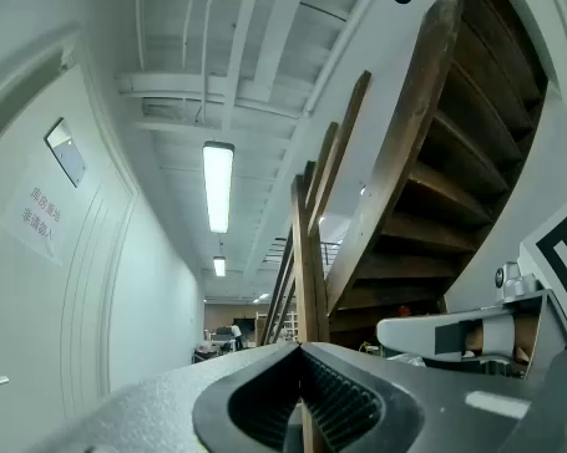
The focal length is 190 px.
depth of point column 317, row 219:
45.7 inches
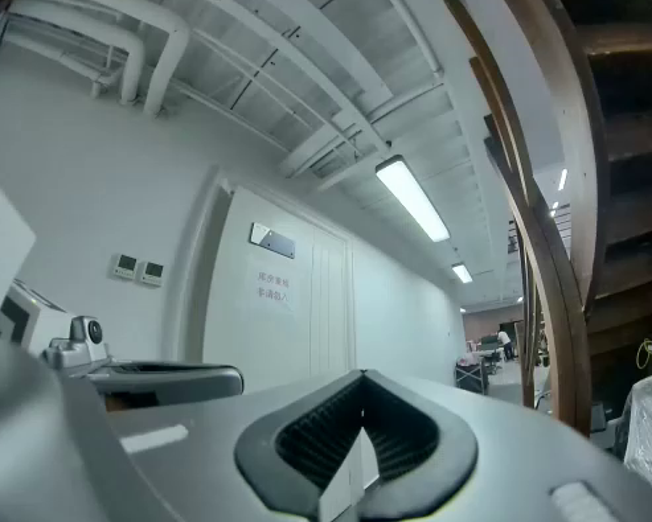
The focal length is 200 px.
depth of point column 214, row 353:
28.2 inches
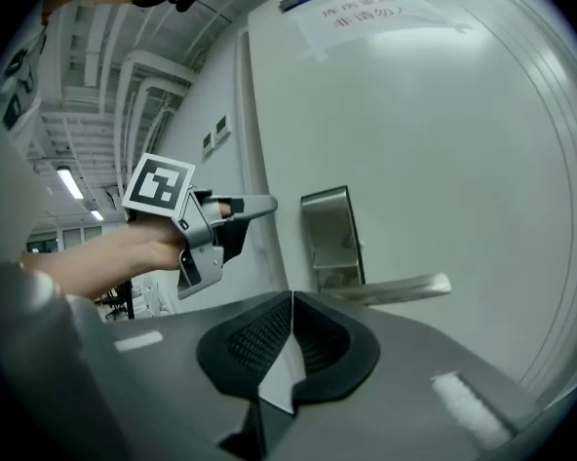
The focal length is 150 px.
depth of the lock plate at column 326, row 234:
7.9 inches
